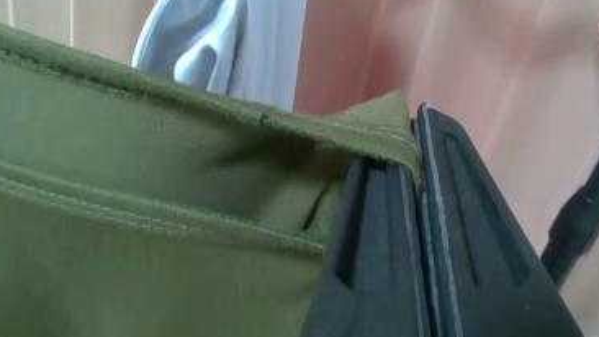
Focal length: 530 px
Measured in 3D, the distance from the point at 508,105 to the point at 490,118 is 1.1 in.
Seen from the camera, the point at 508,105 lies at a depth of 23.3 in.
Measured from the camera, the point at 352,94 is 27.1 in away.
